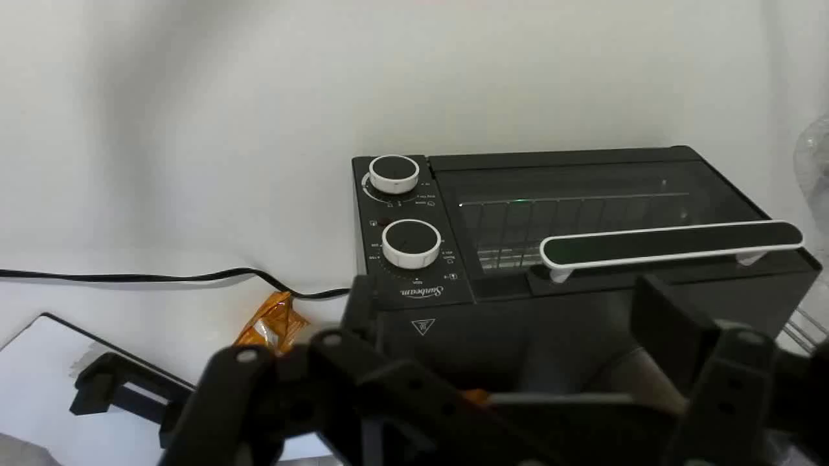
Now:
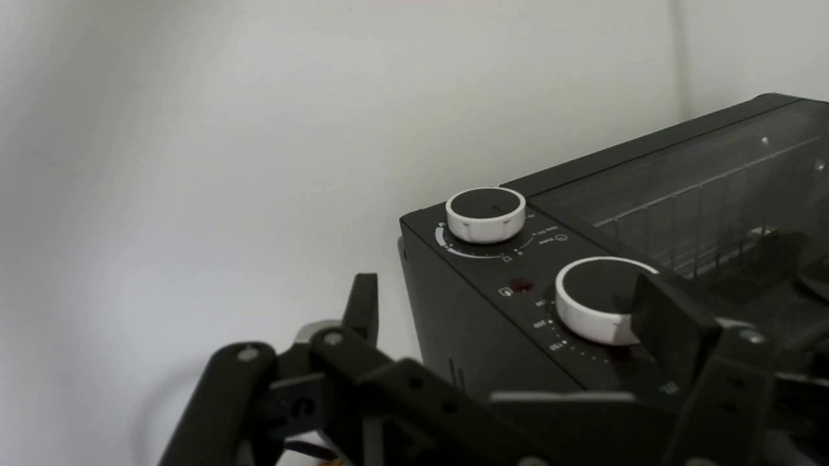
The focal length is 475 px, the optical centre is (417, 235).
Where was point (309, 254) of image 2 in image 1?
[294, 162]
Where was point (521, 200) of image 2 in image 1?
[415, 173]
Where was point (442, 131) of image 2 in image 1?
[400, 109]
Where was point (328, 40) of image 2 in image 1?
[332, 34]
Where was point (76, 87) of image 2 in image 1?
[176, 32]
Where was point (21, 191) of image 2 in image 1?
[137, 82]
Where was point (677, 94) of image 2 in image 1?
[603, 126]
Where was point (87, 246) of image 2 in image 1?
[166, 121]
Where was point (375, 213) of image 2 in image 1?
[343, 149]
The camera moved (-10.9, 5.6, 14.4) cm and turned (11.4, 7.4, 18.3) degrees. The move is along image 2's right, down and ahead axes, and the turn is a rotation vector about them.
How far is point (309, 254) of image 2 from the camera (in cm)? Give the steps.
Match in image 1: (294, 162)
Lens distortion: small
With the camera's turn undone = (294, 162) rotated by (-11.4, -7.4, -18.3) degrees = (225, 309)
Parallax in x = 225 − 309 = -84 px
Pixels from centre = 225 − 417 = -192 px
Depth = (focal length × move right − pixels from centre × move ahead) / parallax = (475 × (-10.9) − (-192) × 14.4) / (-84) = (-5177.5 − (-2764.8)) / (-84) = -2412.7 / (-84) = 28.7 cm
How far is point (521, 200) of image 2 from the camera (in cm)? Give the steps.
Match in image 1: (415, 173)
Lens distortion: small
With the camera's turn undone = (415, 173) rotated by (-11.4, -7.4, -18.3) degrees = (350, 280)
Parallax in x = 350 − 521 = -171 px
Pixels from centre = 350 − 417 = -67 px
Depth = (focal length × move right − pixels from centre × move ahead) / parallax = (475 × (-10.9) − (-67) × 14.4) / (-171) = (-5177.5 − (-964.8)) / (-171) = -4212.7 / (-171) = 24.6 cm
